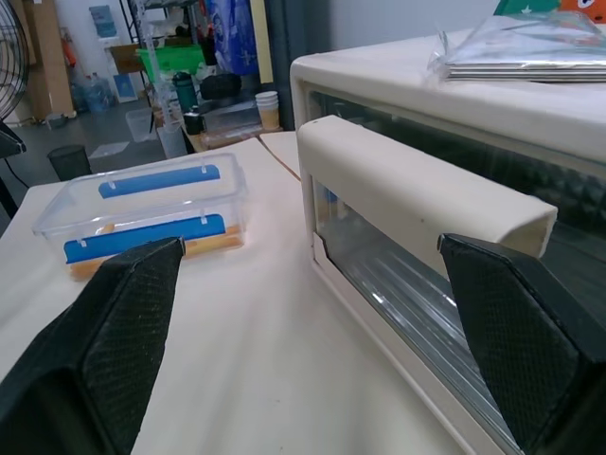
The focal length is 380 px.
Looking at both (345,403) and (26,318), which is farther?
(26,318)

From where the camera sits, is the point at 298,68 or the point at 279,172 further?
the point at 279,172

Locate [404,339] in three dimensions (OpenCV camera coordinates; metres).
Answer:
(0.064, 0.069, 0.224)

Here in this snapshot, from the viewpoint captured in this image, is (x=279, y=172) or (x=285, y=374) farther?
(x=279, y=172)

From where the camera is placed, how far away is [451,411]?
0.190 metres

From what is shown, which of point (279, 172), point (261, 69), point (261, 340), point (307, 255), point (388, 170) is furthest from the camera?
point (261, 69)

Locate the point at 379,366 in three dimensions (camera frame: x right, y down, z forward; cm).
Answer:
(5.5, 9.5, 25.0)

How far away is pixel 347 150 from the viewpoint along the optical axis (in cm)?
16.7

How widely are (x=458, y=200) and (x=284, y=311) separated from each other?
0.216m

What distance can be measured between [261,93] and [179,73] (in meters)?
0.322

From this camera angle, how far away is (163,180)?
1.527 feet

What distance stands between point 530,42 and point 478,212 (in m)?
0.086

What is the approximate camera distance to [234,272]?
0.364m

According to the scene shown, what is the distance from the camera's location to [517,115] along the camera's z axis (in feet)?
0.377

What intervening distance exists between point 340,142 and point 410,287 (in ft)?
0.450

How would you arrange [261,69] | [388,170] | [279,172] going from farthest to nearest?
[261,69] → [279,172] → [388,170]

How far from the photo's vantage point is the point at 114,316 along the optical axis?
64 mm

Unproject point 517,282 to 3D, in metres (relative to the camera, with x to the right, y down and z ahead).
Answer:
(0.041, 0.011, 0.069)

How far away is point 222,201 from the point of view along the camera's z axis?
0.369 meters

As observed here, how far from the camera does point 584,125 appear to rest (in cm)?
9.8

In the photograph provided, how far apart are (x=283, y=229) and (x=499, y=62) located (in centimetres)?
30.9

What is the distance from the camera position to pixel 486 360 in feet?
0.258

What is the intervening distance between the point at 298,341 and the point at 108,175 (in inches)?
12.78
